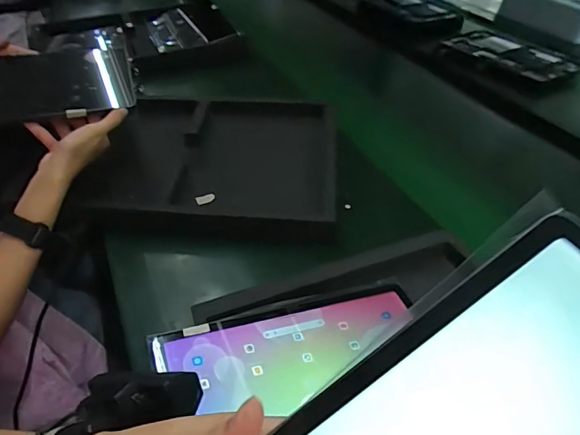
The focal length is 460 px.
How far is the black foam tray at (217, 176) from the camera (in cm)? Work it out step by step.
Edge pixels: (73, 184), (335, 195)
Real size ≈ 36.5 cm
Size in pixels = √((335 − 73)² + (195 − 184)²) = 262 px
Depth = focal length × real size ÷ size in pixels = 460 × 36.5 ÷ 262 = 64.1 cm
